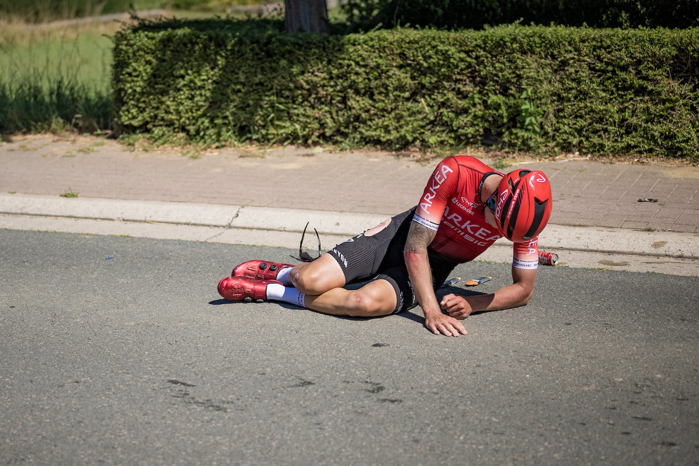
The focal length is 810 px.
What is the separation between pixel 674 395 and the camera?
3848 mm

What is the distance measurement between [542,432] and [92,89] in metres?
10.5

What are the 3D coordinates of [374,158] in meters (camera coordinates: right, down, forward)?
(0.27, -0.80, 8.82)

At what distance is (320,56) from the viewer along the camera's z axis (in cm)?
910

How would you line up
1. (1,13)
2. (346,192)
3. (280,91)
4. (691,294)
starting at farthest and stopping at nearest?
(1,13)
(280,91)
(346,192)
(691,294)

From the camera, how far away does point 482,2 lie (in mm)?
11315

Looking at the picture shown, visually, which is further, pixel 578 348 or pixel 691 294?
pixel 691 294

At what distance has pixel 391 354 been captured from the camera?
4.33m

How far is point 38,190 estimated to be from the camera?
7749 millimetres

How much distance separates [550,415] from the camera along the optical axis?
367 cm

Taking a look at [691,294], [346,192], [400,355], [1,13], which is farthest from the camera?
[1,13]

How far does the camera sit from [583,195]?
7194 mm

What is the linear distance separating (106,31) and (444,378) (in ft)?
66.9

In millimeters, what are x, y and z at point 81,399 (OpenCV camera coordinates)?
(-1281, 796, 3841)

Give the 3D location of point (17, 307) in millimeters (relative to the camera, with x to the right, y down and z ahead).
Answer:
(-2101, 471, 5073)

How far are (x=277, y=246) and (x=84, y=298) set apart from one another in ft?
5.41

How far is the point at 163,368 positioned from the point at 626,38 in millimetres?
6076

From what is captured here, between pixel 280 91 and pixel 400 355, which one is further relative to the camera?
pixel 280 91

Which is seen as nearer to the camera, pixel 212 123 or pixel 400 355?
pixel 400 355

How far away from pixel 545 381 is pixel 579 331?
0.73m

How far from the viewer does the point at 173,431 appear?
3.54m

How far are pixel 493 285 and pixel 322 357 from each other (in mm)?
1620

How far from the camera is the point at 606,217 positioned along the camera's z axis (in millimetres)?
6545
